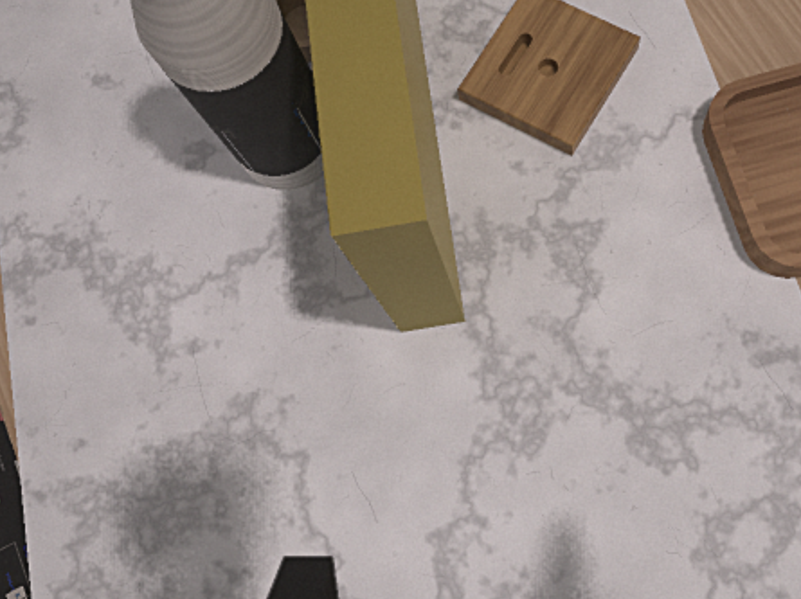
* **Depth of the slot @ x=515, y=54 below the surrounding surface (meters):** 0.008
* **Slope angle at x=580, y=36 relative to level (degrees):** 0
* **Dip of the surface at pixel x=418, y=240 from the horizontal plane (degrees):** 90
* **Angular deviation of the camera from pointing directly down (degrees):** 19
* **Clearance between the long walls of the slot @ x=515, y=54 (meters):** 0.006
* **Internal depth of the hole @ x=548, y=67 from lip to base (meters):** 0.006
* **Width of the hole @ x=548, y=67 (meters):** 0.009
